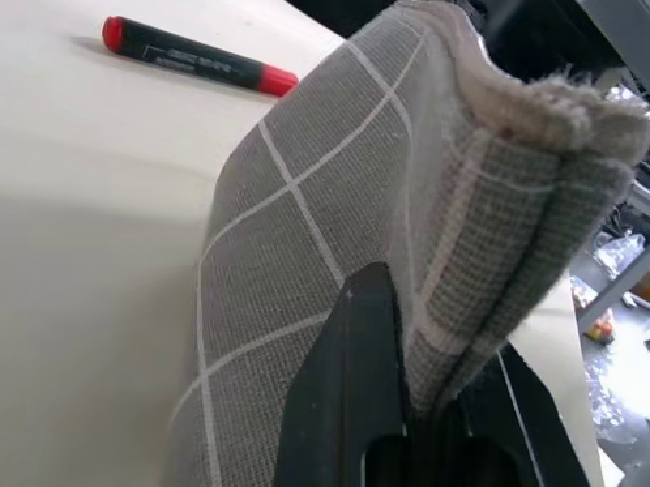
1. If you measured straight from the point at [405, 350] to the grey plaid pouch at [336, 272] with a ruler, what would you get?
42 mm
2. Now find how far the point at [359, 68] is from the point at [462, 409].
102 mm
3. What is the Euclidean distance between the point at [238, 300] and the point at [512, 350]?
72 mm
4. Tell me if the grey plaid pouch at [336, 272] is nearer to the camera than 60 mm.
no
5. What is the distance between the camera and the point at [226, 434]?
98 mm
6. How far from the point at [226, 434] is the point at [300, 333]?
23 mm
